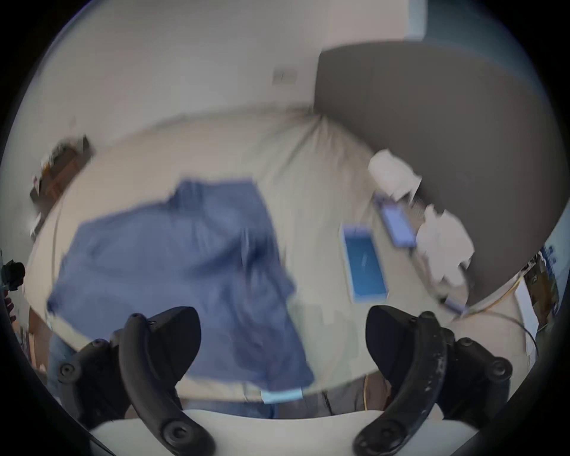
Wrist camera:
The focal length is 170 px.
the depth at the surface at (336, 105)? 75.4 centimetres
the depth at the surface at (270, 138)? 62.3 centimetres
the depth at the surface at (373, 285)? 25.5 centimetres
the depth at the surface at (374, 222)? 35.5 centimetres
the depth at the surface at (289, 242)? 30.7 centimetres
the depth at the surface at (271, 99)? 106.0 centimetres
